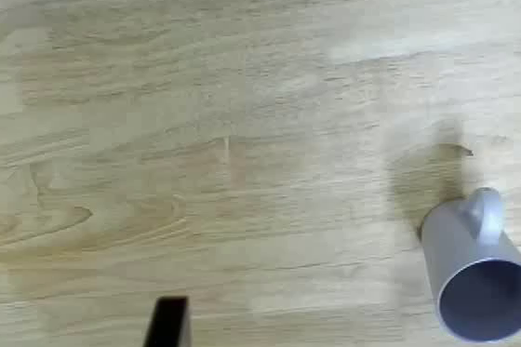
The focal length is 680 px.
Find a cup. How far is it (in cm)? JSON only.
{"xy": [483, 279], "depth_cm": 64.3}
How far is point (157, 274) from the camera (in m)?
0.717
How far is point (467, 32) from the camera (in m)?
0.580
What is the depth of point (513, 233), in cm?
66.7
